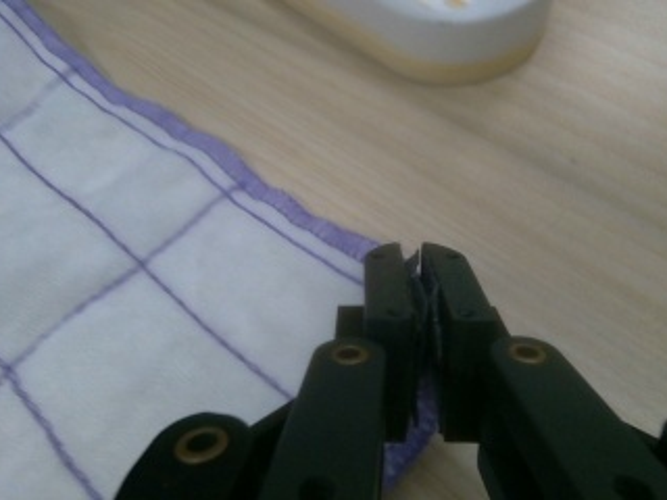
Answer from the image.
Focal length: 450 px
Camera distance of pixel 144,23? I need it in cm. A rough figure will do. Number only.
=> 19
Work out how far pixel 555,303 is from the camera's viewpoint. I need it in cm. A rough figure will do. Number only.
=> 12
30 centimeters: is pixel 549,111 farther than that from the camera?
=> no
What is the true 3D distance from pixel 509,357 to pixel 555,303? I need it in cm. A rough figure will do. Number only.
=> 6
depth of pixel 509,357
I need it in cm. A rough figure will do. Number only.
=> 7
